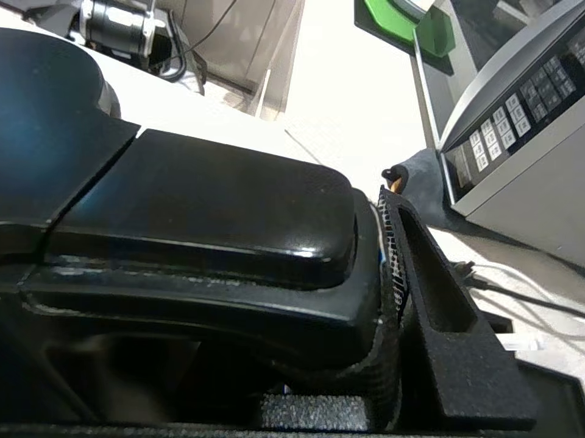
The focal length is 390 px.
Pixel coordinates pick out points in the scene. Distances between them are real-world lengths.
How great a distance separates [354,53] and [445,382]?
0.727 meters

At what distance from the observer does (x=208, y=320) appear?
62 millimetres

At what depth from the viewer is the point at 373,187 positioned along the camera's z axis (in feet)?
1.720

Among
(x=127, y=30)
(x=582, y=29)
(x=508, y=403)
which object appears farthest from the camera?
(x=127, y=30)

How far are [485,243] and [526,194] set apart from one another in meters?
0.091

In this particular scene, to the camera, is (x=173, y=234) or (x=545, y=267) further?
(x=545, y=267)

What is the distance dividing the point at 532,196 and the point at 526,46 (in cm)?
17.0

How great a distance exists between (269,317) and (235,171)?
3.2 cm

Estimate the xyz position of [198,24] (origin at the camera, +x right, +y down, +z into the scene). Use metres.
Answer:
(-0.361, -0.749, 1.524)

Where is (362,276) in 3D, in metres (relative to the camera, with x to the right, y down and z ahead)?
(0.013, 0.010, 0.070)

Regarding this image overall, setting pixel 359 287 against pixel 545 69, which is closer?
pixel 359 287

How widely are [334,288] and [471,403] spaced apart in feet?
0.093

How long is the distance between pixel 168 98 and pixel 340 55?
0.348m

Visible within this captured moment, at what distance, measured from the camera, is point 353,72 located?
2.191 feet

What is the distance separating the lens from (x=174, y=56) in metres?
1.394

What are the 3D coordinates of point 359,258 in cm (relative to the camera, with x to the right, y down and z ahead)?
(1.3, 0.7, 7.3)

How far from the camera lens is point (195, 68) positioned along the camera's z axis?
1462 mm

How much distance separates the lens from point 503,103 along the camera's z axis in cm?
45.6

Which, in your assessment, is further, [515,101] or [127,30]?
[127,30]

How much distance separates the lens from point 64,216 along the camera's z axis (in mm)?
62

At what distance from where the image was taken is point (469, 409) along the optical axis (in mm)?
60

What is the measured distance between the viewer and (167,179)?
2.89 inches

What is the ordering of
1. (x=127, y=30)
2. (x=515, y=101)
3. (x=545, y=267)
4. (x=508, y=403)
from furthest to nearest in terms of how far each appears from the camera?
(x=127, y=30), (x=545, y=267), (x=515, y=101), (x=508, y=403)
